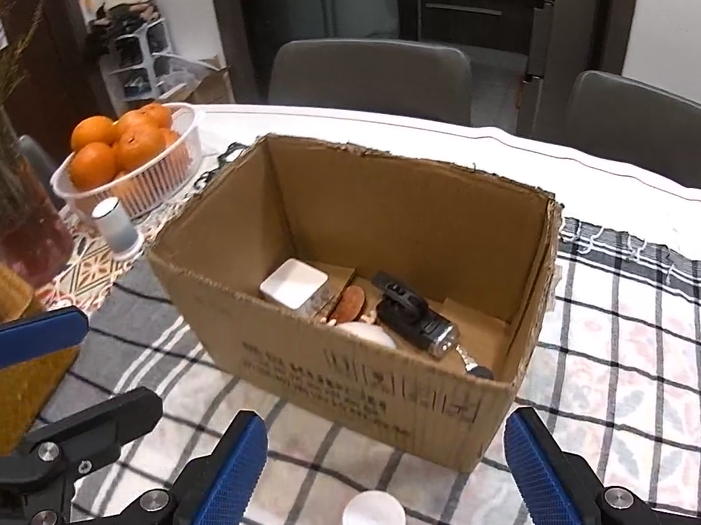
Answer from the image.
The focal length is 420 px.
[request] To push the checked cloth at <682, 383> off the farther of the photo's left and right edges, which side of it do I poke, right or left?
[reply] right
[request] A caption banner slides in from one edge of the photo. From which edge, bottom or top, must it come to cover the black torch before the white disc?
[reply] top
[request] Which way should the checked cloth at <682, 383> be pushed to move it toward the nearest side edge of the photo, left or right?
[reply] right
